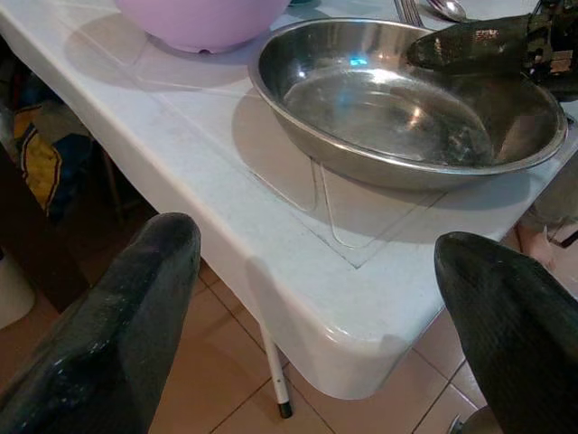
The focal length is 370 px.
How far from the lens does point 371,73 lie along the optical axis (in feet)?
0.845

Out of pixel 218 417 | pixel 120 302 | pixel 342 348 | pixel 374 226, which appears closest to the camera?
pixel 120 302

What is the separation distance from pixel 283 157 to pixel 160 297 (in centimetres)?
13.4

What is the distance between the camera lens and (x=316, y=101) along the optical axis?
0.240m

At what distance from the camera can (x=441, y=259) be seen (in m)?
0.096

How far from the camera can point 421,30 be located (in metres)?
0.250

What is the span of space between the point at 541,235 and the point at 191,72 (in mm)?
1225

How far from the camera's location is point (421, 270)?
0.152 metres

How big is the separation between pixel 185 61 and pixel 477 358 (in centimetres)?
25.1

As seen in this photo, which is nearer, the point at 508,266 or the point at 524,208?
the point at 508,266

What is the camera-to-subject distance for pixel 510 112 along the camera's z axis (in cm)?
21.5

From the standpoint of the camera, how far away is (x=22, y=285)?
0.838 metres

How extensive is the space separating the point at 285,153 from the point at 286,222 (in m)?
0.050

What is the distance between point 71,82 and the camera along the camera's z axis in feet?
0.786

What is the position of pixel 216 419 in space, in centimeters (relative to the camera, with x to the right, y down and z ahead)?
(-16.2, 43.6, 78.7)

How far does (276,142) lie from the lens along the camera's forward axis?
20.3 cm

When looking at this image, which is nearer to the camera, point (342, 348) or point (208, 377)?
point (342, 348)

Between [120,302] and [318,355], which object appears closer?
[120,302]

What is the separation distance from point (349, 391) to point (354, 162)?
0.098m

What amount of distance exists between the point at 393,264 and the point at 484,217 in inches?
2.35

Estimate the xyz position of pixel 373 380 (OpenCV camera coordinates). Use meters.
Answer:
(0.031, 0.062, 0.139)

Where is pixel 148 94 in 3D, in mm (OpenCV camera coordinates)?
(-87, -75, 224)

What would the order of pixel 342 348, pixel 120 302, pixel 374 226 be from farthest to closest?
pixel 374 226 → pixel 342 348 → pixel 120 302
